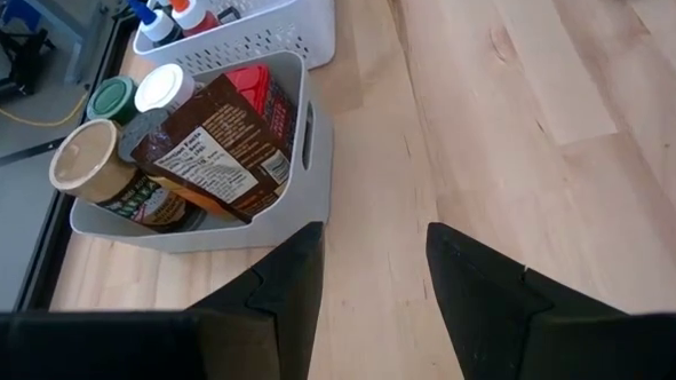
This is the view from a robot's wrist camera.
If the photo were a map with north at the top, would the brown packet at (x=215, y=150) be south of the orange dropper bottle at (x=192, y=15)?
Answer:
yes
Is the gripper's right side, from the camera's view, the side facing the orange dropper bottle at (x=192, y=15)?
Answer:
no
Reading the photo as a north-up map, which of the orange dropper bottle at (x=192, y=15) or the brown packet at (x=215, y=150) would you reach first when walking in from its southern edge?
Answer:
the brown packet
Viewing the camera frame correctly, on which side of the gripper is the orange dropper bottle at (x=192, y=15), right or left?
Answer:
left
